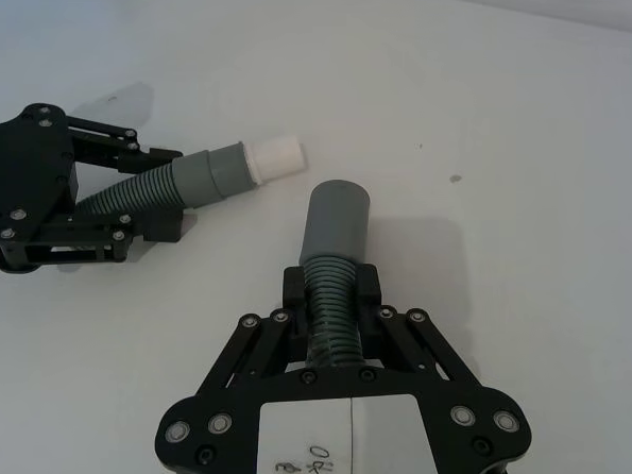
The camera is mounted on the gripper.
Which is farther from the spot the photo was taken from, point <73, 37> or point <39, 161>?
point <73, 37>

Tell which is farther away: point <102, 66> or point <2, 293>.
point <102, 66>

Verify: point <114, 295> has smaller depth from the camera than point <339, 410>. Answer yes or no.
No.

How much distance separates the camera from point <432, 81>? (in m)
0.228

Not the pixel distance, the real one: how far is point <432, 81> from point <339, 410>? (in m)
0.188

